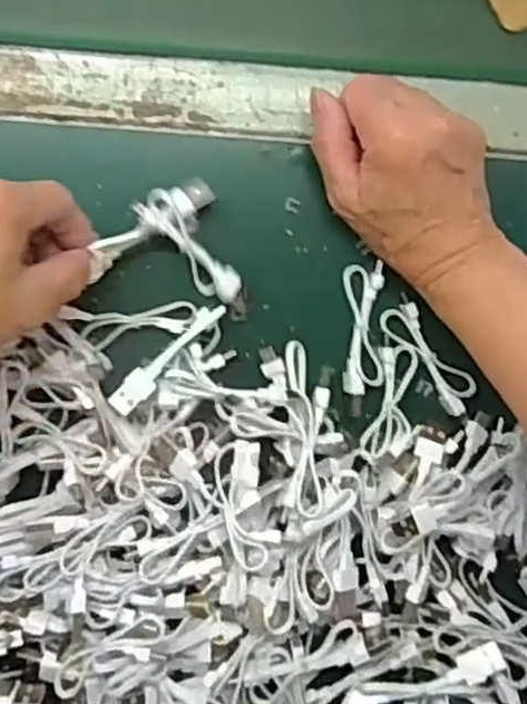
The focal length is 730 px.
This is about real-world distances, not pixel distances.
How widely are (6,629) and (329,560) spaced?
15.7 cm

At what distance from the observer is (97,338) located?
39.3cm

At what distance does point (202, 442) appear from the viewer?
0.39 metres

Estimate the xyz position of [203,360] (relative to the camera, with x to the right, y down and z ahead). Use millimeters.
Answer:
(-32, 2, 387)

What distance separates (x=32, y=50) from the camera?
38.6 cm

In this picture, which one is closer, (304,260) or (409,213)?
(409,213)

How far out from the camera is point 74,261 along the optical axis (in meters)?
0.34

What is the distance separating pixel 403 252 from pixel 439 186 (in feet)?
0.13

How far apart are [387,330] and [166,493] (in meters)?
0.14

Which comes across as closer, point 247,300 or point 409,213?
point 409,213

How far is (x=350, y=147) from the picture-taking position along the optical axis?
0.36 m

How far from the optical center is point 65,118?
1.281ft

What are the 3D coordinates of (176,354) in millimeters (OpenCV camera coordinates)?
(-45, -1, 379)

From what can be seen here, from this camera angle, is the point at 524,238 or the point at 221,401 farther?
the point at 524,238

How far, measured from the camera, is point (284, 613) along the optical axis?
1.265 ft

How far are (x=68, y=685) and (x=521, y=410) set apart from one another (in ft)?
0.81

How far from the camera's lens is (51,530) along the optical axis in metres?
0.36

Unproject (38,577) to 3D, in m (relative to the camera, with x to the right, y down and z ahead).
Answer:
(-0.106, 0.102, 0.363)

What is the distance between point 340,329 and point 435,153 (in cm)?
10.9

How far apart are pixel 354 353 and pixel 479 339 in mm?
74

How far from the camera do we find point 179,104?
394mm
